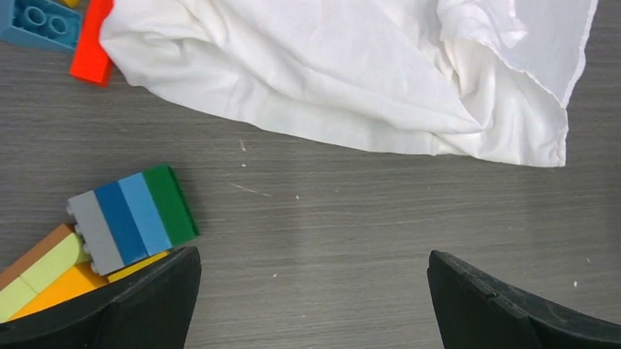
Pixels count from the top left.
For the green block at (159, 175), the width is 2 cm.
